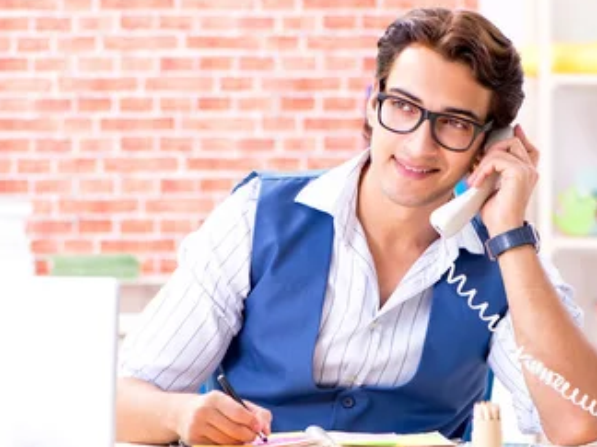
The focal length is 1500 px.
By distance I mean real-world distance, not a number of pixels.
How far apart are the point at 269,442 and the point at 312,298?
0.40 meters

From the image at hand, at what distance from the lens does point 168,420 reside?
7.19 ft

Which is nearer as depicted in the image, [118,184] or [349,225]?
[349,225]

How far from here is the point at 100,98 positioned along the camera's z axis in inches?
181

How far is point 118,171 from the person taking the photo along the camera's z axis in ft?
15.1

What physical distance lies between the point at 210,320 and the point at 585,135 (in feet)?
7.63

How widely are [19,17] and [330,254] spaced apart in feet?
7.79

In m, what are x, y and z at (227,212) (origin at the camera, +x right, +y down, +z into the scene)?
(-0.12, -0.02, 2.55)

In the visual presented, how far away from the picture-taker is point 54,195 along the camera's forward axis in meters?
4.60

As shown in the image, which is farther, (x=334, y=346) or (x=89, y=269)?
(x=89, y=269)

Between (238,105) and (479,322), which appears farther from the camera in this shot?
(238,105)

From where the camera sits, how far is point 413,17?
2.41 m

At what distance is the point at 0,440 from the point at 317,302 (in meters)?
0.74

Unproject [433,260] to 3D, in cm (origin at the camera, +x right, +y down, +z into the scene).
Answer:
(22, 6, 249)

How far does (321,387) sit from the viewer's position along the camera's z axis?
2484 mm

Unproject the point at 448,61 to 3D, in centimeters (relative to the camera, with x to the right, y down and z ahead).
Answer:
(24, -25, 237)

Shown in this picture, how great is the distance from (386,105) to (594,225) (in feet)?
6.68

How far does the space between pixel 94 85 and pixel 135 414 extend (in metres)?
2.48

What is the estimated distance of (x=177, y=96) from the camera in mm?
4627

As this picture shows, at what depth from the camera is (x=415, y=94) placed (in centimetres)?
237

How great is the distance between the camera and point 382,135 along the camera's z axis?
2.42 metres
